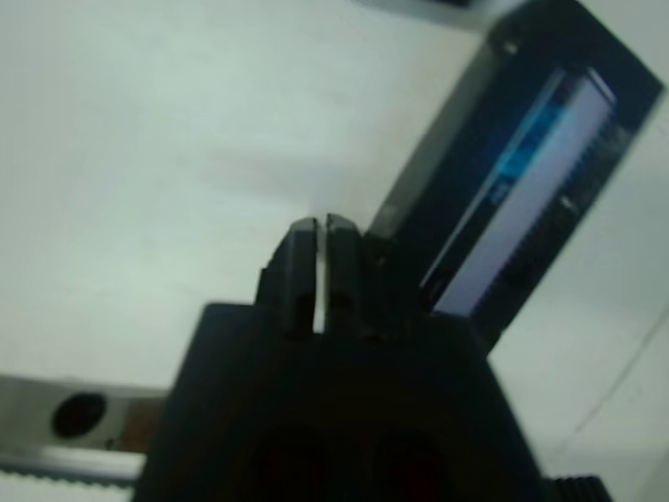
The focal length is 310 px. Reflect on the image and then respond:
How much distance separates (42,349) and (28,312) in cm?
1.6

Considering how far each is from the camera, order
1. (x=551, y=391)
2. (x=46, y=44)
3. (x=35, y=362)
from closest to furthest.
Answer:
(x=46, y=44) → (x=35, y=362) → (x=551, y=391)

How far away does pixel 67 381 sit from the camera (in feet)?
0.41

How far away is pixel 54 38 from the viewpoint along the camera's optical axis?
0.319 feet

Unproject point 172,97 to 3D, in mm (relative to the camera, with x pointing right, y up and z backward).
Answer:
(-49, 53, -105)

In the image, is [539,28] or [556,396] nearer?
[539,28]

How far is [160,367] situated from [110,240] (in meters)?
0.06

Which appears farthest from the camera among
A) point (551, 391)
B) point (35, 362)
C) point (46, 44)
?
point (551, 391)

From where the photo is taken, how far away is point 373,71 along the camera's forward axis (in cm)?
10.8

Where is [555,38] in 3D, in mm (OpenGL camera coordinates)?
(79, 71, -100)

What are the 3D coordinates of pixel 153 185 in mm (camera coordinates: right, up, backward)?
(-59, 24, -111)

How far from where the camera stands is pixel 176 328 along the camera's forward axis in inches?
4.90

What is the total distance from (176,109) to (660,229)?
20.7cm

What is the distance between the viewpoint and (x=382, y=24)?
105 mm

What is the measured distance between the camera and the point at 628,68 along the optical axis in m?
0.10

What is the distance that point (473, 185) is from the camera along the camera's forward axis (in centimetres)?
10.4

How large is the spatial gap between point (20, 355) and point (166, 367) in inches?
2.25

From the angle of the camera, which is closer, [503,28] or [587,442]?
[503,28]

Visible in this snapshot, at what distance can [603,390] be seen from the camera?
0.15m

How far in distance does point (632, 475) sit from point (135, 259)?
29.4 cm

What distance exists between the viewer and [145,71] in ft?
0.34

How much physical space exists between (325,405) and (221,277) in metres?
0.09

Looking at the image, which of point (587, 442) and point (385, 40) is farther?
point (587, 442)
